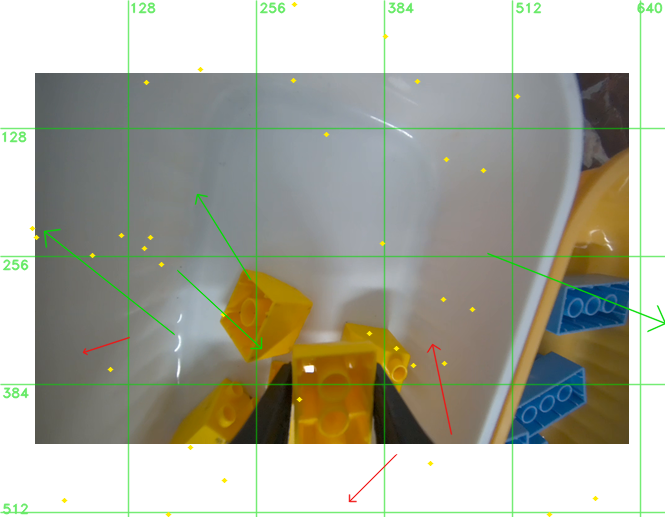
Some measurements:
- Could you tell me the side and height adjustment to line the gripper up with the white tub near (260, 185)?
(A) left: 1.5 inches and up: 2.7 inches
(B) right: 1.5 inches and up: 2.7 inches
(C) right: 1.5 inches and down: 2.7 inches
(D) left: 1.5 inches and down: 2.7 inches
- (A)
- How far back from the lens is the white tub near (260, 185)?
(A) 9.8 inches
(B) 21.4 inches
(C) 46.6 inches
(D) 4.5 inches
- (D)
